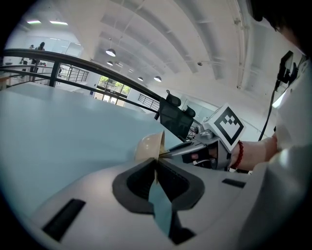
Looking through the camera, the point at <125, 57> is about 3.8 metres away.
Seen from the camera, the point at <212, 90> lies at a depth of 3.4 metres.
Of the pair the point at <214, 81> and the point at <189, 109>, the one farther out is the point at <214, 81>.
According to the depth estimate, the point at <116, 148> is 0.2 metres from the camera.
